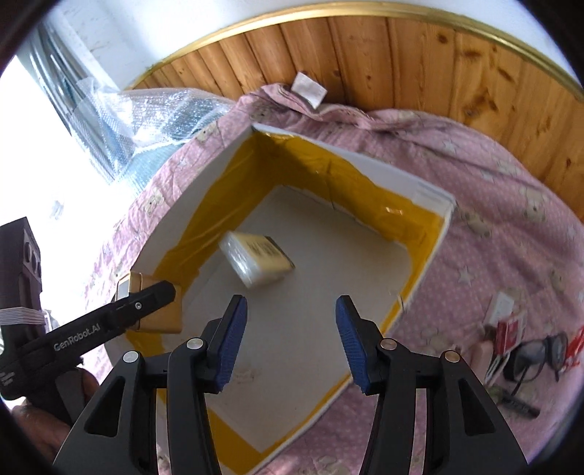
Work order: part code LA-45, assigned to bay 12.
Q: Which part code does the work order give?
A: LA-45
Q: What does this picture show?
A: A wrist or hand-held gripper camera looks down at an open container with a yellow inner rim on a patterned pink cloth, with small items scattered around.
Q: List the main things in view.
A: Black gripper fingers, open box, pink patterned cloth, wooden panelling, clear plastic, small assorted items
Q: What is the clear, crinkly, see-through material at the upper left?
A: Plastic wrap or bubble wrap
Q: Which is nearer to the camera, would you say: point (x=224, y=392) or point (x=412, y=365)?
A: point (x=412, y=365)
